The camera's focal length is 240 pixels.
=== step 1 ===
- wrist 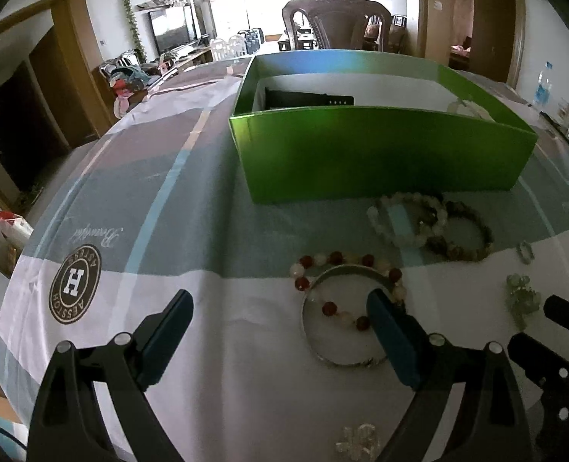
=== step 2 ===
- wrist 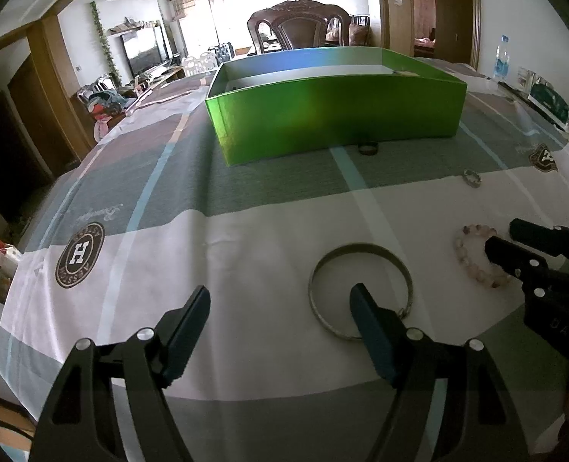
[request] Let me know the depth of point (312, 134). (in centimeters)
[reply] 20.0 centimeters
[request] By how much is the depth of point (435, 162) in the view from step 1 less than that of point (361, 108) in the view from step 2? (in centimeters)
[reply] 4.4 centimeters
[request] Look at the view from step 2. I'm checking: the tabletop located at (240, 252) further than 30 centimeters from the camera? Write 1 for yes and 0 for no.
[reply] 0
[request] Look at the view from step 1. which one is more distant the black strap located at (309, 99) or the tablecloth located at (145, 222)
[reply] the black strap
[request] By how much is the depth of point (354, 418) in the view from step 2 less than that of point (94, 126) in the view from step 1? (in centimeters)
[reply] 205.9 centimeters
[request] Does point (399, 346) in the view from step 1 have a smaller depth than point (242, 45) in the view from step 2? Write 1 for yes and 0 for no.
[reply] 1
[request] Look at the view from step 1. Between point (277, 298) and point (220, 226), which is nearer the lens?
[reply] point (277, 298)
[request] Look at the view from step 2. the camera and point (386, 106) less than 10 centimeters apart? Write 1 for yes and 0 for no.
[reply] 0
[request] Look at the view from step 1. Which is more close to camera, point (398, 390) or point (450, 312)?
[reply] point (398, 390)
